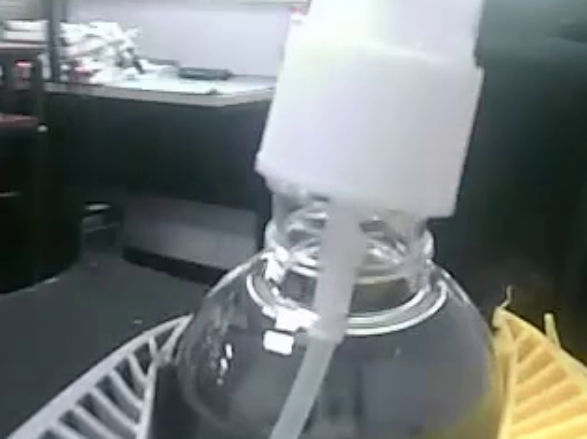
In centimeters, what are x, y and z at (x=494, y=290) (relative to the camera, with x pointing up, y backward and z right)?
(-5.1, -60.9, 14.4)

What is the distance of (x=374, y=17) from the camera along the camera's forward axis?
0.089 m

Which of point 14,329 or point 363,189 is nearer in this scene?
point 363,189

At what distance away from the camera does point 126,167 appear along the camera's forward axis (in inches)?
93.67

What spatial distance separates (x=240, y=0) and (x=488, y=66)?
6.962 feet

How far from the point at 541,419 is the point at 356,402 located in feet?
0.076

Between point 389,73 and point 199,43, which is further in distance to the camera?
point 199,43

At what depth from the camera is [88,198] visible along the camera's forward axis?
7.341 ft

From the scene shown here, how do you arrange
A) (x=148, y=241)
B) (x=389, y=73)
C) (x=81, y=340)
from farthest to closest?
(x=148, y=241) → (x=81, y=340) → (x=389, y=73)

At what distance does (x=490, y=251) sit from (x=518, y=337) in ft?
1.641

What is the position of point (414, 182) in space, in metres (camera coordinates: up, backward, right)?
(0.004, -0.092, 0.013)

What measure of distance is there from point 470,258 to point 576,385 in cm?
51.9

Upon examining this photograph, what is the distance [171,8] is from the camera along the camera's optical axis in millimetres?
2730

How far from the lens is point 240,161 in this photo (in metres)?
2.326

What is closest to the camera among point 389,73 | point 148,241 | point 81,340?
point 389,73

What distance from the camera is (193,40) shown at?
8.824 feet

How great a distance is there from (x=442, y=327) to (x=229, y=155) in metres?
2.244

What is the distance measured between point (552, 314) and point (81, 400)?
1.716ft

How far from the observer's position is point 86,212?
224.0 cm

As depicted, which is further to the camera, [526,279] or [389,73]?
[526,279]

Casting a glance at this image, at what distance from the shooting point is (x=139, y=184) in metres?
2.395

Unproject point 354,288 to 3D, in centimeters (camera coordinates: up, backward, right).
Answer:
(-0.8, -9.7, 0.7)

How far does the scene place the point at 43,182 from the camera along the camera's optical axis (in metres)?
2.121
